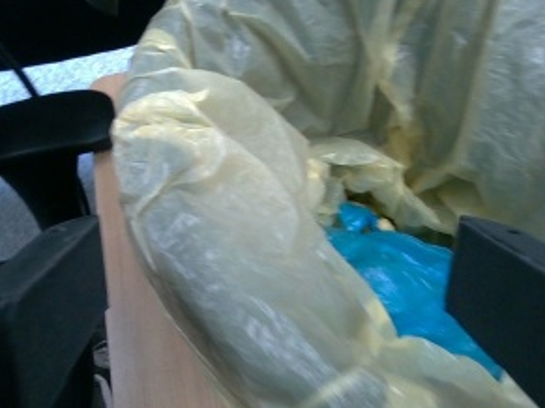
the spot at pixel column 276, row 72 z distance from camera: 25 centimetres
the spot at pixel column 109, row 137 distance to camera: 44 centimetres
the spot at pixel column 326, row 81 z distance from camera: 26 centimetres
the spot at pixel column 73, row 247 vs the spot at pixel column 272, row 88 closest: the spot at pixel column 73, row 247
